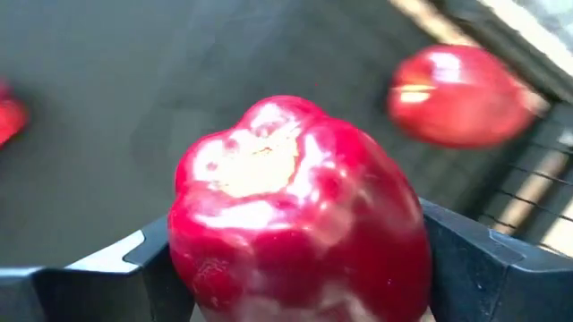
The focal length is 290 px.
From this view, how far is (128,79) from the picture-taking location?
229 millimetres

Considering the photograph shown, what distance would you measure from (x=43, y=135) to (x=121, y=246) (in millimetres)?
232

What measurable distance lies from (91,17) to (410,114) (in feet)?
0.807

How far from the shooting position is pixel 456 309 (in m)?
0.075

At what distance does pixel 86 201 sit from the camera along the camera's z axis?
24.6 cm

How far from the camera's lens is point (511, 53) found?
0.239 m

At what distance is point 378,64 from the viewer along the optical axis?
0.805ft

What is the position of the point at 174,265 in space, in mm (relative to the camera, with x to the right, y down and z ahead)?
(-27, 25, 70)

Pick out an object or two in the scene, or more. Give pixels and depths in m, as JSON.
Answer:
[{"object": "lumpy red pepper", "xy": [301, 215], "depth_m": 0.058}]

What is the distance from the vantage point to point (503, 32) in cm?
23.5

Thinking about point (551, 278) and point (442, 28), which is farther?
point (442, 28)

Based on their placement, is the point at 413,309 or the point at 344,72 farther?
the point at 344,72

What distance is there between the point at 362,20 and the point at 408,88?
0.078 metres

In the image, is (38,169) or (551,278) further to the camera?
(38,169)

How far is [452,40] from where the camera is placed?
0.796ft

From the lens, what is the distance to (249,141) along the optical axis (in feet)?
0.242

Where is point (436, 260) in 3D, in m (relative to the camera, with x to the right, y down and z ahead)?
(0.042, 0.028, 0.081)
